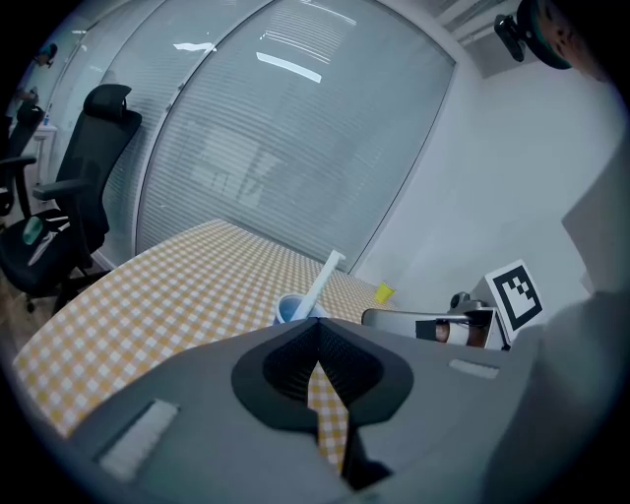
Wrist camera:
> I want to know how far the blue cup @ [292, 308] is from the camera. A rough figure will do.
20 cm
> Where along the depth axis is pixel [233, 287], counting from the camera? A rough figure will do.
25 cm
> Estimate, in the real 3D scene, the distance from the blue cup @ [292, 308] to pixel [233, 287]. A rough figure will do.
13 cm
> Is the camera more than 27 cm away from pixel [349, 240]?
yes
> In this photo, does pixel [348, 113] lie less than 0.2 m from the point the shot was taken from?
no
